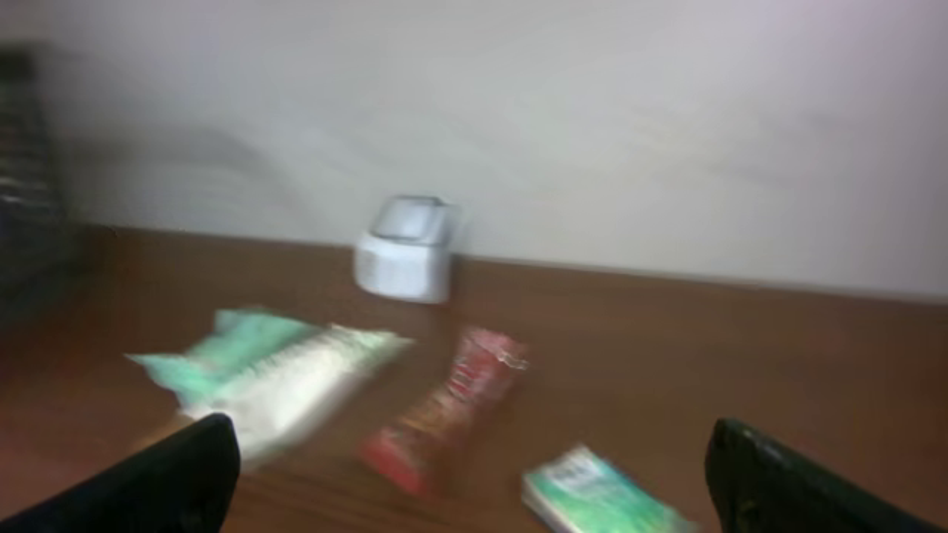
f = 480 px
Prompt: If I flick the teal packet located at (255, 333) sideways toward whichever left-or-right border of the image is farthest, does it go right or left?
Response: right

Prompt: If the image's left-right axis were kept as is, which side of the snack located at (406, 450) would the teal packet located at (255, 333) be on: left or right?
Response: left

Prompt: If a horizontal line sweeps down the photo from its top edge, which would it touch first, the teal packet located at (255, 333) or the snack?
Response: the teal packet

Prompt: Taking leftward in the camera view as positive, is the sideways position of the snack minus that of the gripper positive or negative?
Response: positive

